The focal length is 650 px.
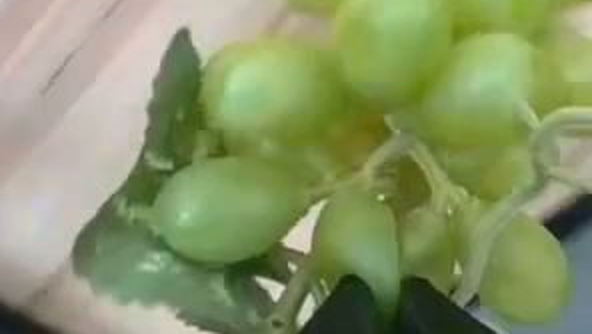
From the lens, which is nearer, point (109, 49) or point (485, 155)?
point (485, 155)

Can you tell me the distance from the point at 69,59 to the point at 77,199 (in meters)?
0.062

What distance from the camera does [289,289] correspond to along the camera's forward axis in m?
0.126

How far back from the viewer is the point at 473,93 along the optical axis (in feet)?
0.387

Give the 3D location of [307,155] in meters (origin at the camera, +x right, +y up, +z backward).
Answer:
(0.002, 0.002, -0.125)

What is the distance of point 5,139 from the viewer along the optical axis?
0.245 meters

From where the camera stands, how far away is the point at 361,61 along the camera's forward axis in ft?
0.388

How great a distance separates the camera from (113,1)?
22.0cm

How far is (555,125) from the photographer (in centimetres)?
12.1

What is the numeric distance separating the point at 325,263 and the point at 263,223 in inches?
0.63

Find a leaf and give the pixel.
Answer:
(161, 235)

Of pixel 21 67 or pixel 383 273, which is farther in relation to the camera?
pixel 21 67

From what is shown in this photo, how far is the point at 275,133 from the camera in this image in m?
0.122

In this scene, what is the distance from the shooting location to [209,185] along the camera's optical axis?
0.392ft

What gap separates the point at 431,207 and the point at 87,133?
0.167 meters

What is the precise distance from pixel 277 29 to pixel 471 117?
0.125 meters

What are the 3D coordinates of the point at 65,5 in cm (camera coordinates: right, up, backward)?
(-7.6, 5.3, -21.8)
